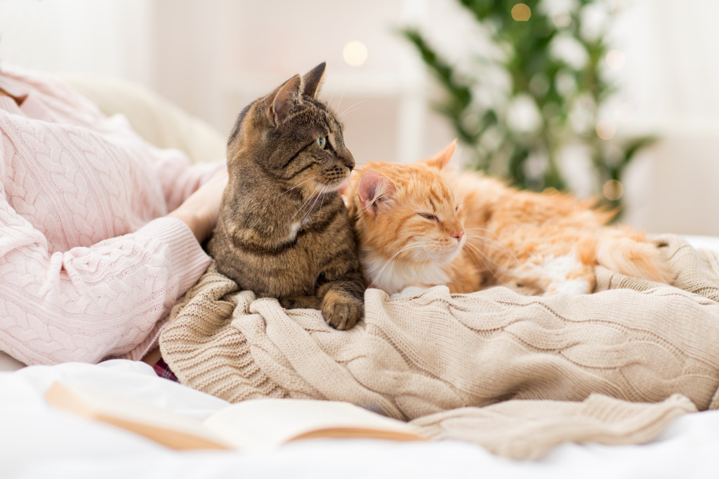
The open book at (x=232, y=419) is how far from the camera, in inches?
21.2 in

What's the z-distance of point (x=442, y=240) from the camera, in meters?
0.757 m

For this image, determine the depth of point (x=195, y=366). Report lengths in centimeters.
62.2 cm

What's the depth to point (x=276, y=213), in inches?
26.9 in

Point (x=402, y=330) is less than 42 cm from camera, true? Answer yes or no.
no

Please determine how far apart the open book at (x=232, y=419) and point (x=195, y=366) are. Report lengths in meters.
0.100 m

